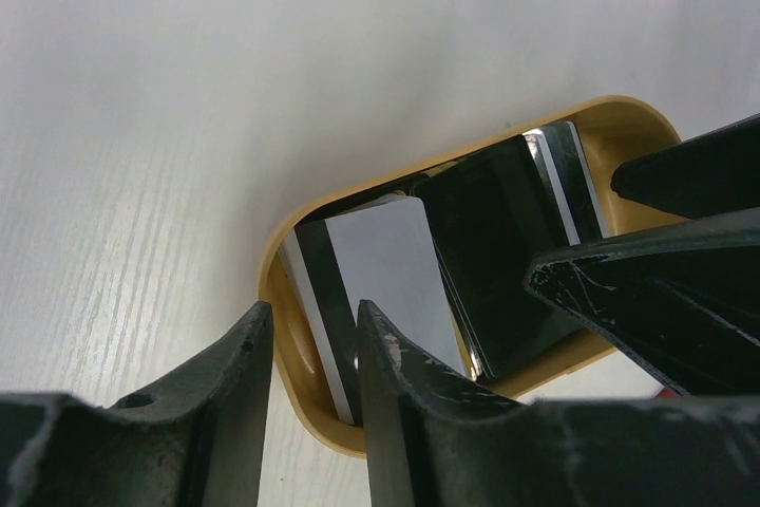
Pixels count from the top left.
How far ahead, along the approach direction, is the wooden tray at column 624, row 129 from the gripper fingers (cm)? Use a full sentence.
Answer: The forward distance from the fingertips along the approach axis to the wooden tray is 8.5 cm.
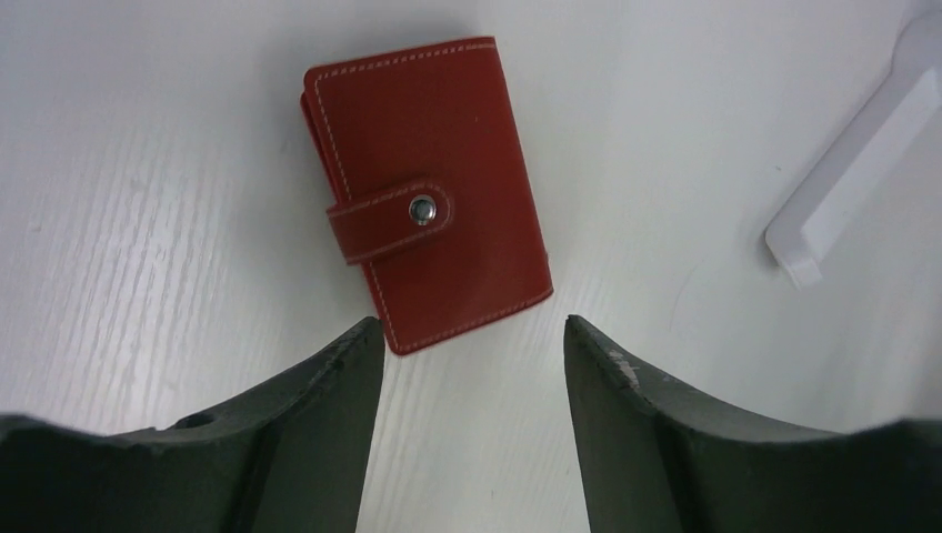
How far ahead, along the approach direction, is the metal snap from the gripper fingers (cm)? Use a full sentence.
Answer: The forward distance from the fingertips along the approach axis to the metal snap is 4.3 cm.
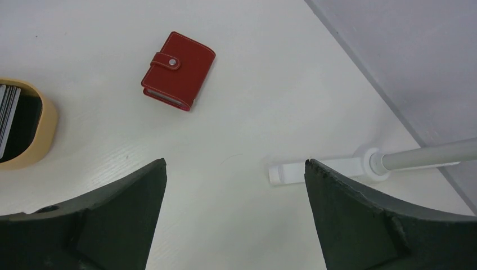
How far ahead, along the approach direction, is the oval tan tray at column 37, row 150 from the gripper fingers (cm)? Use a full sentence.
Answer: The forward distance from the fingertips along the approach axis to the oval tan tray is 8.1 cm.
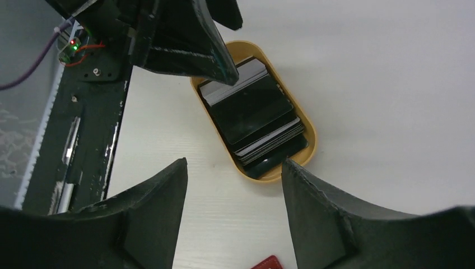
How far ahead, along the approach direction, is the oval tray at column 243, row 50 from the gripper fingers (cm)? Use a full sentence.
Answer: The forward distance from the fingertips along the approach axis to the oval tray is 21.8 cm.
